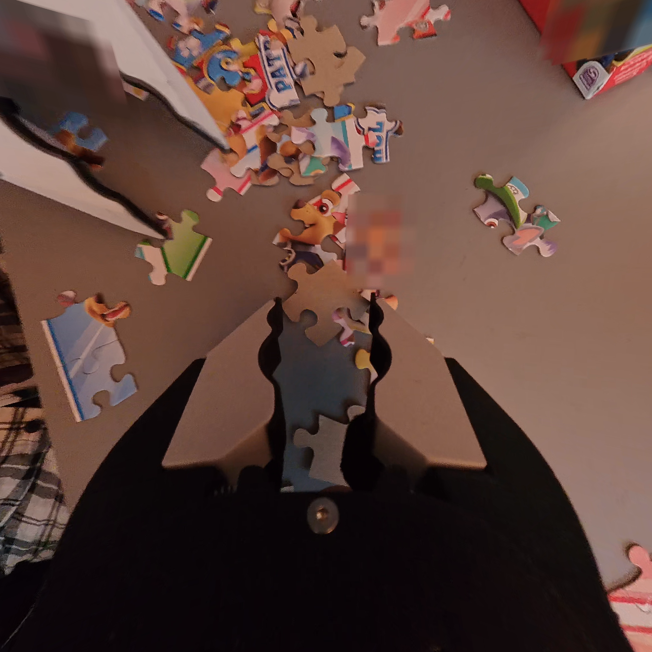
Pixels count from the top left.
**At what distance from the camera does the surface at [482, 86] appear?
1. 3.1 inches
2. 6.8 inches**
2

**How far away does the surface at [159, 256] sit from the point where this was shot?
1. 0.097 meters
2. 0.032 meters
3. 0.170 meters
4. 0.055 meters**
3

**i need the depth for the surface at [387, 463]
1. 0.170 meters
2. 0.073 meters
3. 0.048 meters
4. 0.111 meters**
2

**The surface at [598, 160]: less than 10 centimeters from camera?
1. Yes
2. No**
2

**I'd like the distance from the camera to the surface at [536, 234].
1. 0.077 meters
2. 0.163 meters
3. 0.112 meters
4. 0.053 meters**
2

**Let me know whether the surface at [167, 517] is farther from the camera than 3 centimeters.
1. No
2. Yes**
2

